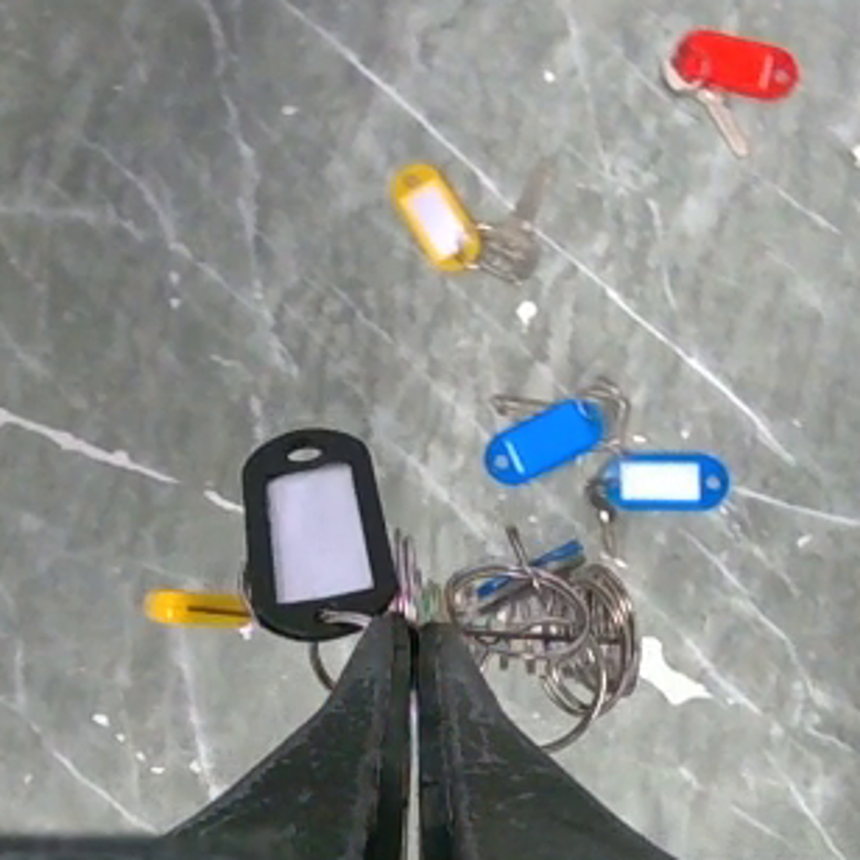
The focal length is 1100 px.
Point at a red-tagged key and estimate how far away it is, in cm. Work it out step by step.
Location: (730, 65)
Opposite edges: (677, 51), (797, 81)
Size in pixels = √((797 - 677)² + (81 - 51)²) = 124 px
True size ≈ 4.9 cm
Distance from the camera = focal length · true size / size in pixels = 1100 · 4.9 / 124 = 43.5 cm
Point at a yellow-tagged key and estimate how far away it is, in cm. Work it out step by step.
Location: (445, 233)
Opposite edges: (403, 168), (468, 265)
Size in pixels = √((468 - 403)² + (265 - 168)²) = 117 px
True size ≈ 4.9 cm
Distance from the camera = focal length · true size / size in pixels = 1100 · 4.9 / 117 = 46.1 cm
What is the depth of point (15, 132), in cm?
46.6
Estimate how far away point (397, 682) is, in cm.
12.3
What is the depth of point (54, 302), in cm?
45.9
